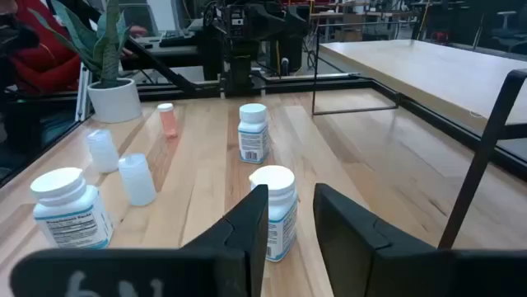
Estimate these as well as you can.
- Using a heat-style depth colormap where near is light and far is dark, would the white cap seen at (253,110) or the bottle seen at (70,214) be the darker patch? Answer the bottle seen at (70,214) or the white cap seen at (253,110).
- the white cap
- Is pulling the white cap seen at (253,110) to the left in the photo a way to move it away from the bottle seen at (70,214)?
- no
- Would rotating the camera to the right push the bottle seen at (70,214) further from the centre of view?
- yes
- A shout from the camera bounces off each object. Which of the bottle seen at (70,214) or the white cap seen at (253,110) sends its echo back quicker?
- the bottle
